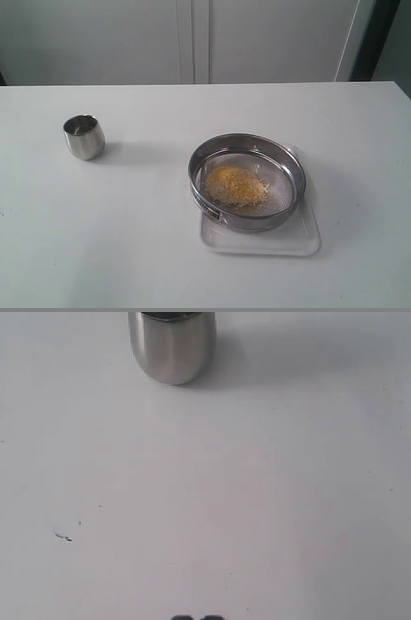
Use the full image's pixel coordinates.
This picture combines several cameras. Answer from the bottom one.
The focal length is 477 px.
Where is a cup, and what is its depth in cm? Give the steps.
Pixel: (173, 344)
Endpoints: (132, 348), (214, 348)
Apparent size = 214 - 132 = 82 px
True size ≈ 7.0 cm
Depth = focal length * true size / apparent size = 477 * 7.0 / 82 = 40.7 cm
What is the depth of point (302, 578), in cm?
34.5
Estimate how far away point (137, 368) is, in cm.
44.4
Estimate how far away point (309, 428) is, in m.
0.408
